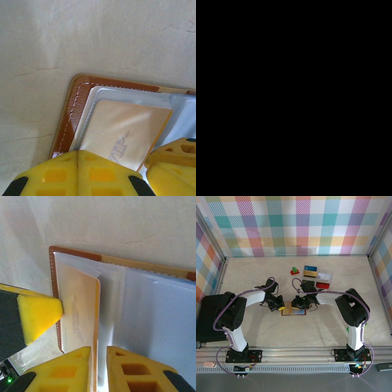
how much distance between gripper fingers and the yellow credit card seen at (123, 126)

3.3 cm

